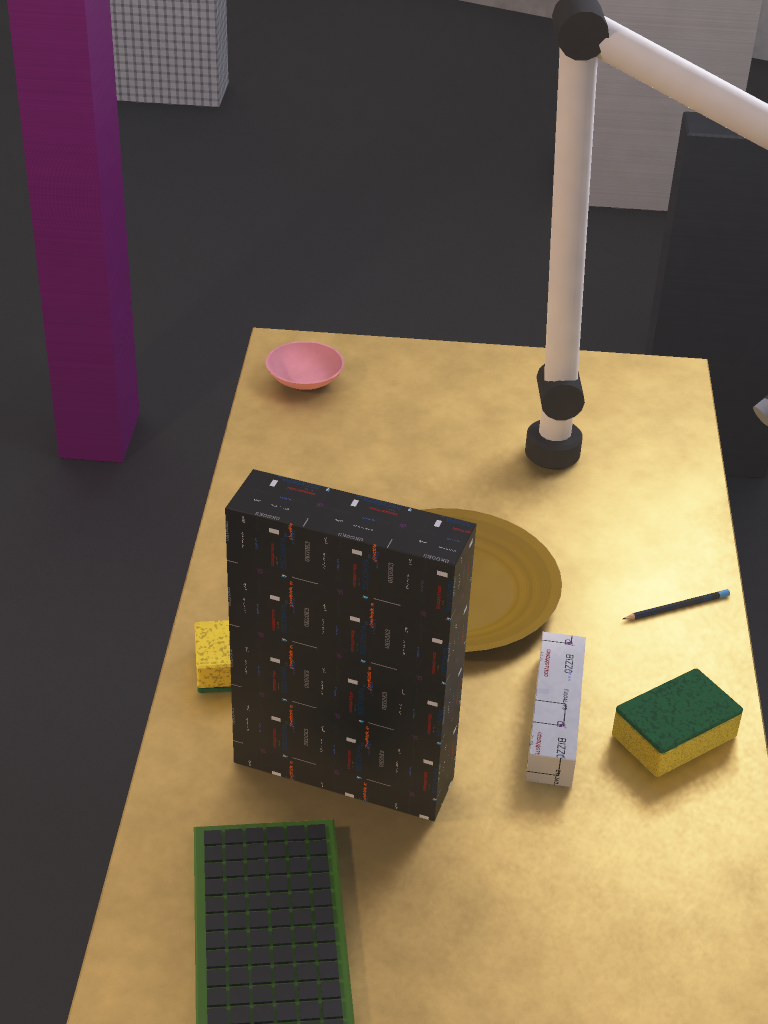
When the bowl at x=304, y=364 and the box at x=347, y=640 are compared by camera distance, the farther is the bowl.
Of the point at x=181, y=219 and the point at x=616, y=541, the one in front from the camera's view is the point at x=616, y=541.
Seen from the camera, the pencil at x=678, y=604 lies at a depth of 1.75 m.
